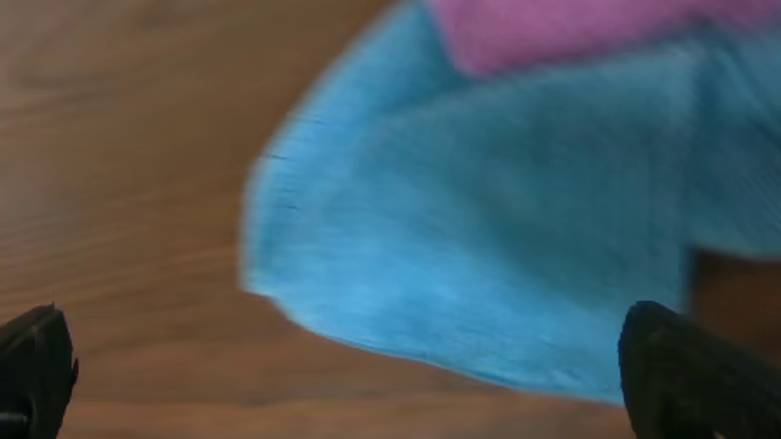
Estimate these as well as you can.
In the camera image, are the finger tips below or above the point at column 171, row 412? above
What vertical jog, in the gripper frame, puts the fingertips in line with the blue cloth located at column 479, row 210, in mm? down: 28 mm
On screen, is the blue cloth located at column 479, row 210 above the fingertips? yes
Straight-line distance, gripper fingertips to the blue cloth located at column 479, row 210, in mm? 105 mm
